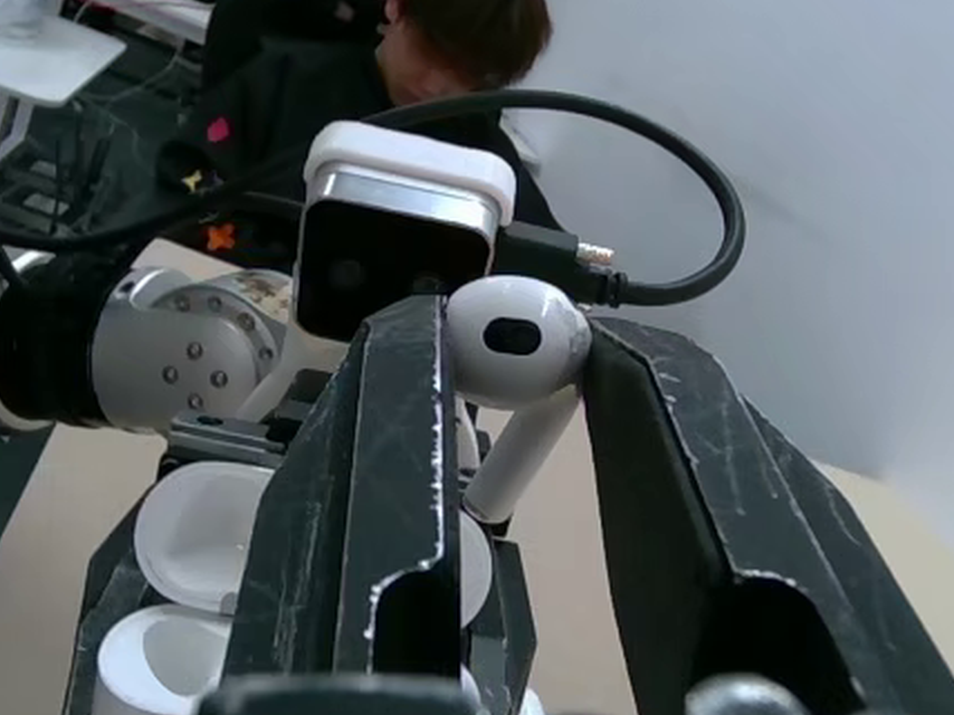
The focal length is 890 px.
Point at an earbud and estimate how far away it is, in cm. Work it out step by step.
Pixel: (519, 338)
Endpoints: (519, 278), (519, 407)
Apparent size = 407 - 278 = 129 px
Real size ≈ 1.5 cm
Depth = focal length · real size / apparent size = 890 · 1.5 / 129 = 10.3 cm
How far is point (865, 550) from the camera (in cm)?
6.2
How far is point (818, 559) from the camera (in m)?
0.06
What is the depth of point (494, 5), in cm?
110.1
